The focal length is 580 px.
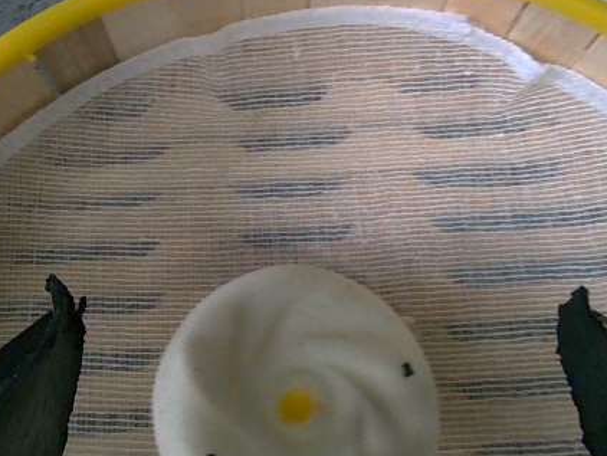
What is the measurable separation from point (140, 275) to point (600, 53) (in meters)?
0.119

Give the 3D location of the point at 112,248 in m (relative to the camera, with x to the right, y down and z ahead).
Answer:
(-0.047, 0.005, 0.140)

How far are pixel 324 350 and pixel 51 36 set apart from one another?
91 mm

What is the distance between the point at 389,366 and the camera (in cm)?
10.8

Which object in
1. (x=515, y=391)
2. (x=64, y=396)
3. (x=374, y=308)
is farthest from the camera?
(x=515, y=391)

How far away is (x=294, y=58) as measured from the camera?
15.0 cm

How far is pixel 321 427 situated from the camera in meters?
0.099

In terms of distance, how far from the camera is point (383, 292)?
5.56 inches

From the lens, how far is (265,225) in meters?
0.145

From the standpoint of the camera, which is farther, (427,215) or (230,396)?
(427,215)

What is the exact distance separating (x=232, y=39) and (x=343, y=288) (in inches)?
2.84

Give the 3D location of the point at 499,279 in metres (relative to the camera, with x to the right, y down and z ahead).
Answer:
(0.047, 0.012, 0.143)

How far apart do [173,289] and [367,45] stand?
0.262 feet

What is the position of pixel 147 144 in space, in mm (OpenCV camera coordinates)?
(-40, -22, 146)

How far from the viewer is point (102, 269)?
5.43 inches

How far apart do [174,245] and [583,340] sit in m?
0.090

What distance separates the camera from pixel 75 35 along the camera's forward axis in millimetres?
126

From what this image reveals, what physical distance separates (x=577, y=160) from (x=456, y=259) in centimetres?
3.9

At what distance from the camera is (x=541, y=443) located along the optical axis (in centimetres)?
13.3

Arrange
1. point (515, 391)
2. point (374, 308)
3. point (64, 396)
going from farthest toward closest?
point (515, 391) > point (374, 308) > point (64, 396)

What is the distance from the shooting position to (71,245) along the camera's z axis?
0.452 ft

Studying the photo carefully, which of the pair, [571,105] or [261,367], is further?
[571,105]

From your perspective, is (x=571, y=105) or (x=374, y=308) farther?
(x=571, y=105)
